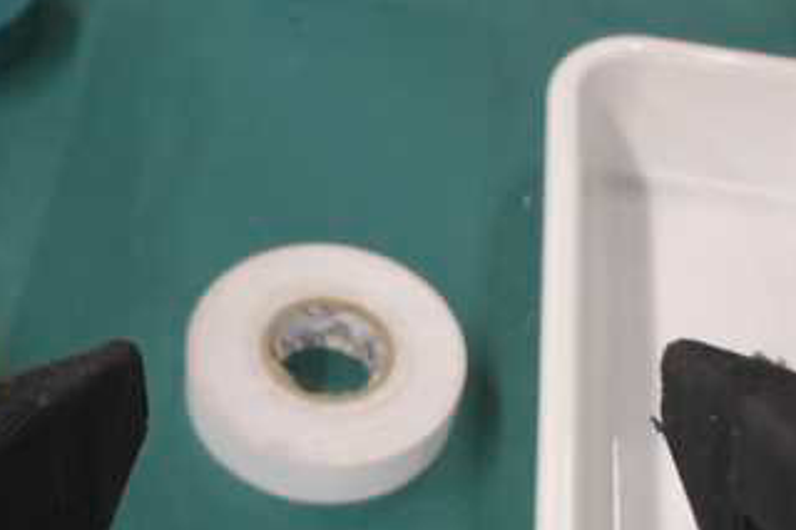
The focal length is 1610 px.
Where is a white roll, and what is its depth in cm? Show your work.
Location: (312, 446)
Edge pixels: (187, 374), (463, 374)
Size in pixels = 463 − 187 = 276 px
Physical size ≈ 7.4 cm
Distance = focal length × physical size / size in pixels = 1610 × 7.4 / 276 = 43.2 cm
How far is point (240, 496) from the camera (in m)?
0.425
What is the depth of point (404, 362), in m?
0.439
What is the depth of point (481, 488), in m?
0.438
